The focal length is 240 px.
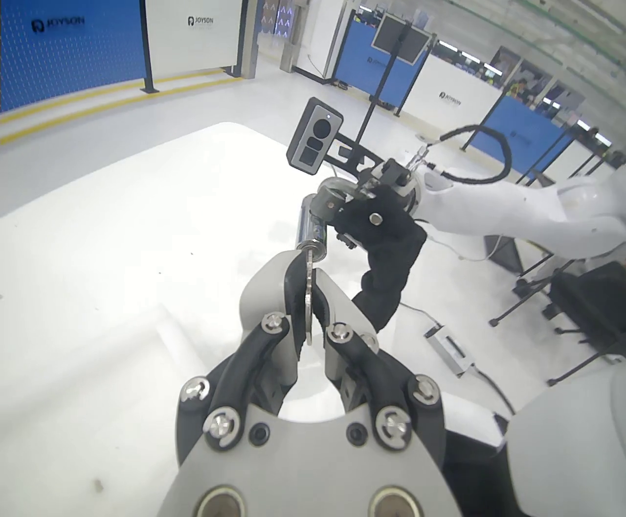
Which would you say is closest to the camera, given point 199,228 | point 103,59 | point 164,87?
point 199,228

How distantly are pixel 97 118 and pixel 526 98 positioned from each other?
16.098ft

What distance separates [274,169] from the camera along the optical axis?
54.3 cm

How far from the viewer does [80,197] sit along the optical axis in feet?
1.176

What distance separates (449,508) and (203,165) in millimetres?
575

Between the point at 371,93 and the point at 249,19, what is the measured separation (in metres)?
1.838

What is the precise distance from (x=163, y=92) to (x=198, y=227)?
283.9 cm

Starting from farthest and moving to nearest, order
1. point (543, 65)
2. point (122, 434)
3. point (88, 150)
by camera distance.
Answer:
point (543, 65)
point (88, 150)
point (122, 434)

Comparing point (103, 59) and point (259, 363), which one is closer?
point (259, 363)

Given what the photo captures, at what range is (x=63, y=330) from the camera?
242 millimetres

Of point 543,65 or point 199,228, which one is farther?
point 543,65

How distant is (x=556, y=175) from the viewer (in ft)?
9.623

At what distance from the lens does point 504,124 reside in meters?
3.004

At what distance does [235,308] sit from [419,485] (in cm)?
28.9

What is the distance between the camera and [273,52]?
11.472 ft

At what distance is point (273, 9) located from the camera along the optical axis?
269.4cm

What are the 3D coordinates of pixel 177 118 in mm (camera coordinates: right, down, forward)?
(-1157, -1333, 2041)

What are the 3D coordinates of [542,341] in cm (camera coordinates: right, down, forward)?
(159.3, 50.8, 146.3)

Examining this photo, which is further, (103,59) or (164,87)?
(164,87)

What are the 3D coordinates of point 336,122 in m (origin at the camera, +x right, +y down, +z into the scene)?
(0.030, -0.142, 0.228)

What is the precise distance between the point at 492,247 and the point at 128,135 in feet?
10.460

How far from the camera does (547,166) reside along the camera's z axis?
2965 millimetres

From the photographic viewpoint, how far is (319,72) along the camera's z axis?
336.0 centimetres
